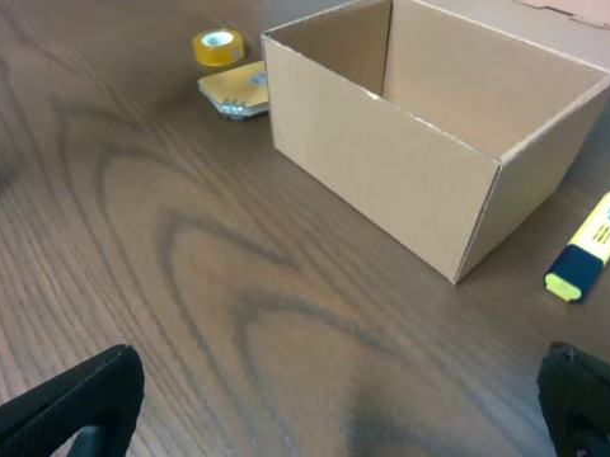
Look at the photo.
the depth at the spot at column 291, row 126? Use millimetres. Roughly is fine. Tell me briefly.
The spot at column 291, row 126 is at a depth of 317 mm.
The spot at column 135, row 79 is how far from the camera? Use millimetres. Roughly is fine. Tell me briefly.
The distance from the camera to the spot at column 135, row 79 is 451 mm.
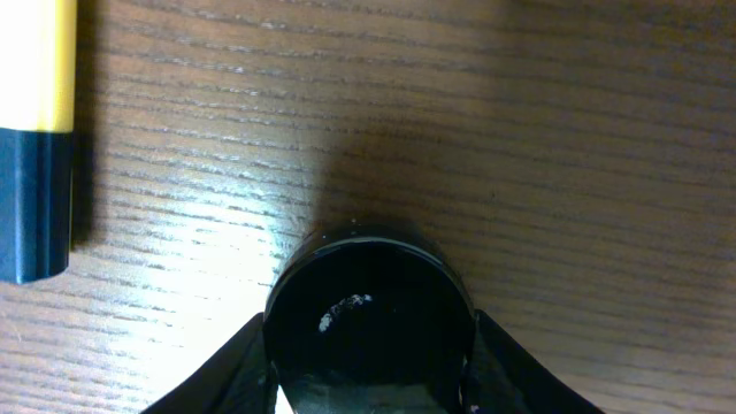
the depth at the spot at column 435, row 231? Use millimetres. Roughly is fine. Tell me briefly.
The spot at column 435, row 231 is at a depth of 91 mm.
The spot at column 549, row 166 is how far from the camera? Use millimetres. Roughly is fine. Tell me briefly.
The distance from the camera to the spot at column 549, row 166 is 87 mm.
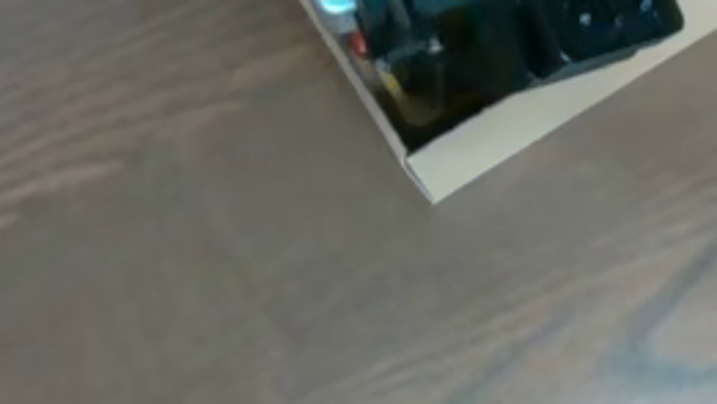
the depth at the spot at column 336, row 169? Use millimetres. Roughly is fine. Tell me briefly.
The spot at column 336, row 169 is at a depth of 489 mm.
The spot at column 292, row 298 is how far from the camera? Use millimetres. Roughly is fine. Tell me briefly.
The distance from the camera to the spot at column 292, row 298 is 481 mm.
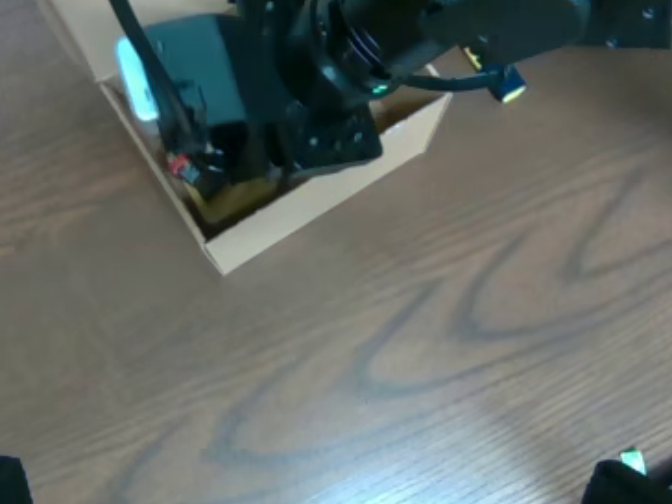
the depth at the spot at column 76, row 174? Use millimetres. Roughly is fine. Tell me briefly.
The spot at column 76, row 174 is at a depth of 480 mm.
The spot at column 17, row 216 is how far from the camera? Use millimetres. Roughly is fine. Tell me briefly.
The distance from the camera to the spot at column 17, row 216 is 469 mm.
